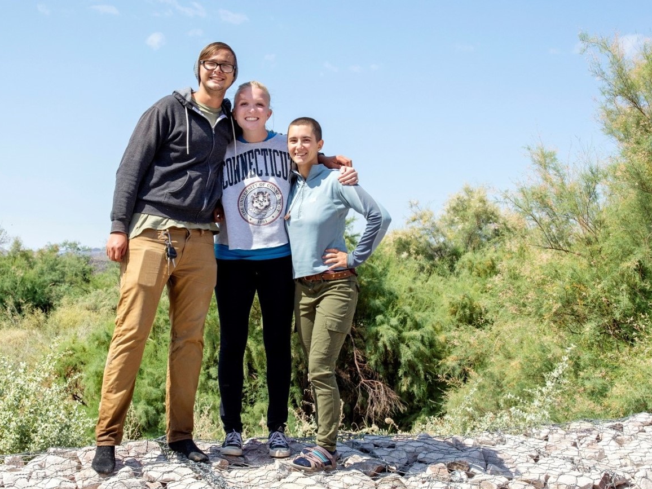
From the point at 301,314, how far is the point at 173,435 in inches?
39.1

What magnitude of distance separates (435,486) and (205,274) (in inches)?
66.9

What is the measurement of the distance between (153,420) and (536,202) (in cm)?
579

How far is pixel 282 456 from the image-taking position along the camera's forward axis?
3938 mm

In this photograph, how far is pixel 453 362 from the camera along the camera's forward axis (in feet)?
30.2

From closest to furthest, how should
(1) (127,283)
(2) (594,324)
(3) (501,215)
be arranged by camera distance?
(1) (127,283)
(2) (594,324)
(3) (501,215)

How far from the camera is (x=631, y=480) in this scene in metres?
4.14

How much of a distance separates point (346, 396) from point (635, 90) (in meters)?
4.90

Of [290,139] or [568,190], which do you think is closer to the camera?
[290,139]

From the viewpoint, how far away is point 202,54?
379 cm

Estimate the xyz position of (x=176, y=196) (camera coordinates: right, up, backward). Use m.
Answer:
(-0.80, 0.26, -3.62)

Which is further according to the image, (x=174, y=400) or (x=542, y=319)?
(x=542, y=319)

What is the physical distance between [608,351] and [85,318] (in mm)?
10262

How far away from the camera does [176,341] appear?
12.3 ft

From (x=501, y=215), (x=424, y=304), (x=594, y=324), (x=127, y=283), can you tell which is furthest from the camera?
(x=501, y=215)

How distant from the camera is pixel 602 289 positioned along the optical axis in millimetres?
7888

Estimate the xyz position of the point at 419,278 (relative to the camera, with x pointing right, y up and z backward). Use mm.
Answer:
(1585, -573, -11716)

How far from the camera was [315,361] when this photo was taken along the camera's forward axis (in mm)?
3678

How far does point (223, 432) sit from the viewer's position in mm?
7133

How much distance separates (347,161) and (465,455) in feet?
6.63

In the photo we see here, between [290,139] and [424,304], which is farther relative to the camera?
[424,304]

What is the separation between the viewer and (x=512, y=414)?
21.2 feet

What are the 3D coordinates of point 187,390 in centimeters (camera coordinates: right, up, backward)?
(-77, -81, -377)
